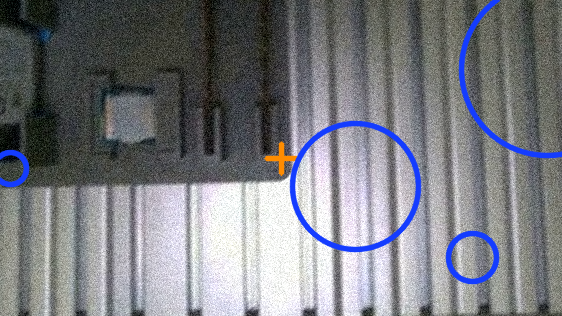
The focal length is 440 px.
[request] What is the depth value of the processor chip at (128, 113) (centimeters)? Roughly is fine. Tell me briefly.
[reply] Somewhere near 29 cm.
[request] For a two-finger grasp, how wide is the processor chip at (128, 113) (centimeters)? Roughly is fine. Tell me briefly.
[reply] 3 cm or so.
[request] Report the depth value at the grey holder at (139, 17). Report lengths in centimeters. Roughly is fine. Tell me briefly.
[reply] About 30 cm.
